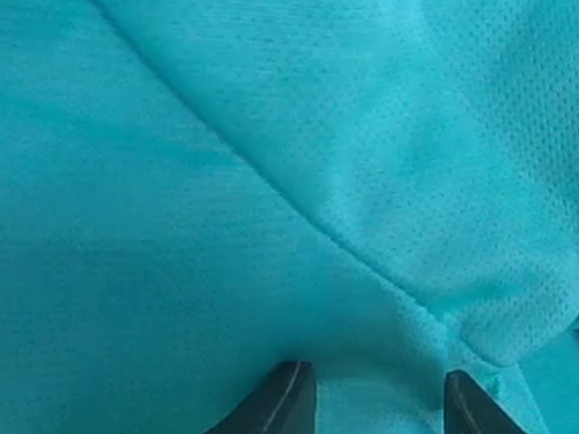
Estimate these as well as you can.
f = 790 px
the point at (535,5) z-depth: 14.1cm
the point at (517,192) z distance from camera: 15.0cm
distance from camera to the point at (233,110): 12.4cm
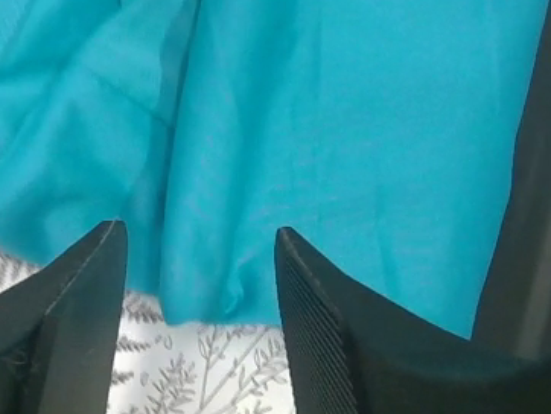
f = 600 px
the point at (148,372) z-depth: 24.0cm
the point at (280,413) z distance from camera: 26.8cm
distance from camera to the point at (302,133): 22.8cm
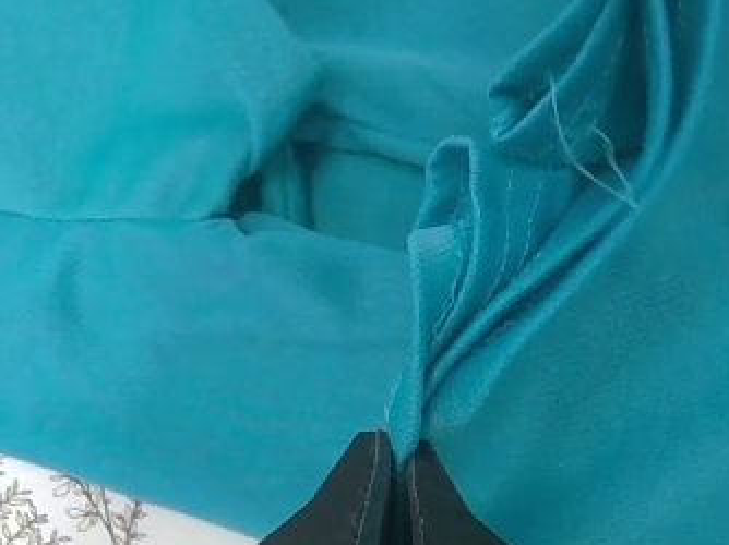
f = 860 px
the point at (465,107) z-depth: 21.6cm
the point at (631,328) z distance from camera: 17.3cm
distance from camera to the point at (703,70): 17.8cm
